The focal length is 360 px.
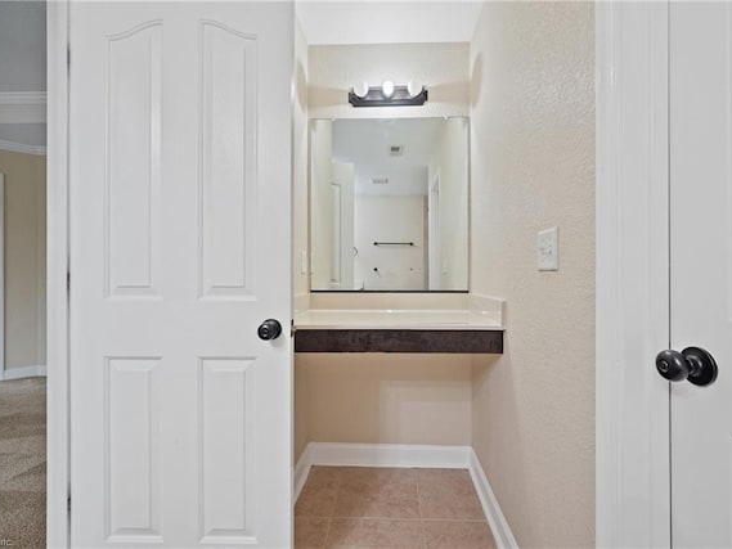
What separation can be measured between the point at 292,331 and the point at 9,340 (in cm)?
431

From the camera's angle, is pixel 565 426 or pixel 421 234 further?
pixel 421 234

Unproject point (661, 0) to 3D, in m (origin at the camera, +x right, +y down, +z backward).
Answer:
(0.58, -0.53, -0.68)

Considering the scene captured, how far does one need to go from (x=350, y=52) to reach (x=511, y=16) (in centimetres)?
107

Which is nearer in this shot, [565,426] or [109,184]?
[565,426]

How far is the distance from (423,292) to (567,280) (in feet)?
4.09

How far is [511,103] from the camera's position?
4.43 feet

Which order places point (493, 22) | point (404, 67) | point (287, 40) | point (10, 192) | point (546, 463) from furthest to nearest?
1. point (10, 192)
2. point (404, 67)
3. point (493, 22)
4. point (287, 40)
5. point (546, 463)

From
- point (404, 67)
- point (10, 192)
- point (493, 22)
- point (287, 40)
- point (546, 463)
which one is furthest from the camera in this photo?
point (10, 192)

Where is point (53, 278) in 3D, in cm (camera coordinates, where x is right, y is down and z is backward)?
(-109, 1, -131)

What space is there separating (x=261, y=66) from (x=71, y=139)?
2.35 feet

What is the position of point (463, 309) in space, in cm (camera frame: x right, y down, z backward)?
(58, 20, -209)

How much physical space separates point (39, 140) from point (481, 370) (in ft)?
15.7

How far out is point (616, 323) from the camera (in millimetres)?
737

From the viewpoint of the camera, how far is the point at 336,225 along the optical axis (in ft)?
7.29

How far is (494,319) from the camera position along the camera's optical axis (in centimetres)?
156

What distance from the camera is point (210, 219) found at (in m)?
1.27

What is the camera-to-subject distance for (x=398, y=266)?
2183 mm

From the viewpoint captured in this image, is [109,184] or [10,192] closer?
[109,184]

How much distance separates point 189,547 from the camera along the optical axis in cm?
127

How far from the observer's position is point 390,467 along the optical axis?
2.04 meters

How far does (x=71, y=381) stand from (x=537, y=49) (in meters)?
1.92

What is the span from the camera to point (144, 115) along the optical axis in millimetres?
1279
